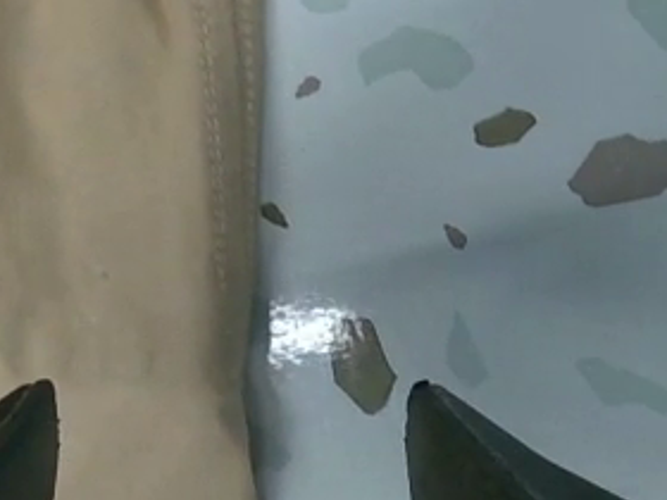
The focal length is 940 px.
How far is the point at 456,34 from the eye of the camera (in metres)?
0.17

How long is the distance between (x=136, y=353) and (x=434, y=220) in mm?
71

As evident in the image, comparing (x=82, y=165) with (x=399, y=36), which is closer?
(x=399, y=36)

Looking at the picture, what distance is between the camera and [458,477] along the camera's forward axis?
0.12 m

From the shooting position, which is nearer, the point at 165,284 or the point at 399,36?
the point at 399,36

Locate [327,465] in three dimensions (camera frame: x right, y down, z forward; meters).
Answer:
(-0.001, 0.045, 0.195)

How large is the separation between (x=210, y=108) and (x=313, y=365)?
5.5 cm

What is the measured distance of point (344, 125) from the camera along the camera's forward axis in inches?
6.83

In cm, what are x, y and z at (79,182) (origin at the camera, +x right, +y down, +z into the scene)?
(-5.2, -1.4, 19.0)

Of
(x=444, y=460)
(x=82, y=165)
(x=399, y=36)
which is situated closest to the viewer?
(x=444, y=460)

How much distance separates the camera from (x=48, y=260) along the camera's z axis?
0.20m

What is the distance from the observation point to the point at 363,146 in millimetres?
174

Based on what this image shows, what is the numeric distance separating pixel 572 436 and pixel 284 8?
0.314ft

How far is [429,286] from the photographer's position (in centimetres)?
17.8

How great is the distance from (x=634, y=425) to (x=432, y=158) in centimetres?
6.2

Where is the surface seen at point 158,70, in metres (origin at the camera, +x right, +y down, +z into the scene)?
(-0.034, -0.034, 0.179)

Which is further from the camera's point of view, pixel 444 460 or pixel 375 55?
pixel 375 55

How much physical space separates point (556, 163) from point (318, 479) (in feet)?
0.27

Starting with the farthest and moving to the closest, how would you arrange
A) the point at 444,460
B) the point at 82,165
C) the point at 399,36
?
the point at 82,165 > the point at 399,36 > the point at 444,460

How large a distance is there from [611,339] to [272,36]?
0.08 metres

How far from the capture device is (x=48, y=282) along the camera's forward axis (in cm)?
19.9

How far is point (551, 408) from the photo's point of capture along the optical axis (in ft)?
0.59

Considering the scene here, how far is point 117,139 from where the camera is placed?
185 millimetres
